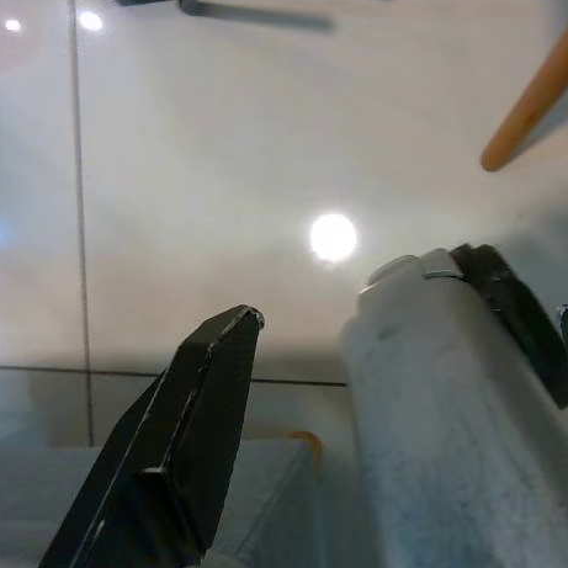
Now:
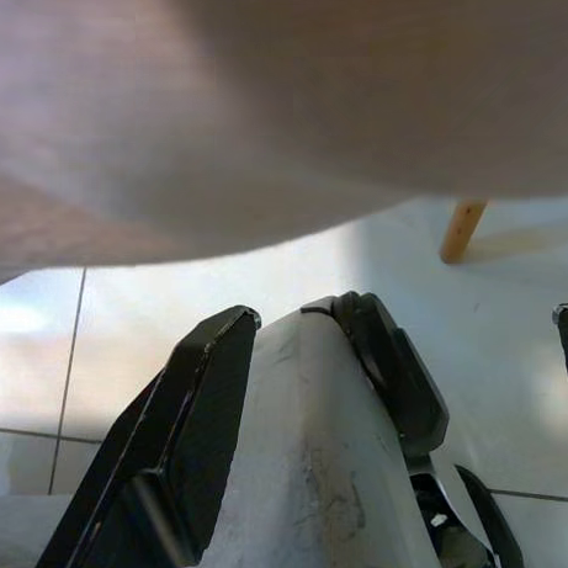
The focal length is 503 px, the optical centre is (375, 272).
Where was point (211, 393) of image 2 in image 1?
on the gripper
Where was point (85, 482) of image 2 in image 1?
on the gripper
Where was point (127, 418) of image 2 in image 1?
on the gripper
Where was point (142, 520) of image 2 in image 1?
on the gripper
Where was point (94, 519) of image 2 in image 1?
on the gripper
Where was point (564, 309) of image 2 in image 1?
on the gripper
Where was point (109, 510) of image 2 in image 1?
on the gripper
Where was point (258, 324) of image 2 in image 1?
on the gripper
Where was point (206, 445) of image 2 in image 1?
on the gripper
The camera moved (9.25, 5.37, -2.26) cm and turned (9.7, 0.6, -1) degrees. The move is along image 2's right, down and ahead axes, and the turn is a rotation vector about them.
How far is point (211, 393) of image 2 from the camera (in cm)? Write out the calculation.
Match in image 1: it moves with the camera, so can't triangulate
Estimated depth ≈ 8.1 cm
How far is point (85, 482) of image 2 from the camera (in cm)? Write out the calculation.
Match in image 1: it moves with the camera, so can't triangulate
Estimated depth ≈ 6.6 cm
